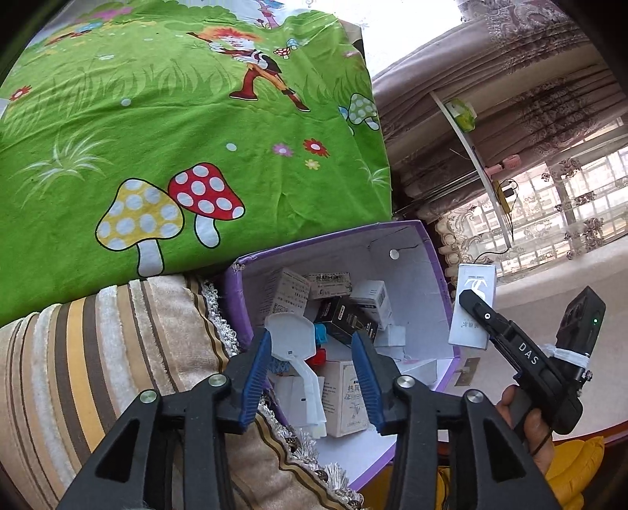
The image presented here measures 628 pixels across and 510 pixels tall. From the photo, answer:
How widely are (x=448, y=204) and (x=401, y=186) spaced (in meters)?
0.36

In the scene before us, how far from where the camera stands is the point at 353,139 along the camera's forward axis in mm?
288

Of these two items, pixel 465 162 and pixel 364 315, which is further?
pixel 465 162

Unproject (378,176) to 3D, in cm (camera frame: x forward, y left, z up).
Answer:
(31.6, -9.8, 13.5)

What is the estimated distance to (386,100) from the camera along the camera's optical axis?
0.72 m

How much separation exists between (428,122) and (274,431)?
53.41 inches

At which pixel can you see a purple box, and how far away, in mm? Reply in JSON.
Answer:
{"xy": [408, 232], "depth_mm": 355}

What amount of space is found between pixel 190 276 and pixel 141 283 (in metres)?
0.04

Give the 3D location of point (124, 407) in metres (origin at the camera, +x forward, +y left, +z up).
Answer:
(0.062, 0.072, -0.052)

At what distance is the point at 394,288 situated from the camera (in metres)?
0.41

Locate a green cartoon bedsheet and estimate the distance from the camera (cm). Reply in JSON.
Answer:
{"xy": [157, 137], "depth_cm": 14.8}

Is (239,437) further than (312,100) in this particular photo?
No

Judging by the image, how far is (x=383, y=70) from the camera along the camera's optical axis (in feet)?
2.18

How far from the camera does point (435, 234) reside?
62.64 inches

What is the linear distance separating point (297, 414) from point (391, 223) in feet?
0.83

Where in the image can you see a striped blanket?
(98, 353)

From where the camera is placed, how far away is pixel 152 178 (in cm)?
14.1

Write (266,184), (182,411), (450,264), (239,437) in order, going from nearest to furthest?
(182,411) < (239,437) < (266,184) < (450,264)

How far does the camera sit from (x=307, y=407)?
9.65 inches

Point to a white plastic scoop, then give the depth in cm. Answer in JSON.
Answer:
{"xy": [293, 341], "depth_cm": 24.3}

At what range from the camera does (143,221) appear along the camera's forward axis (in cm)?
13.3
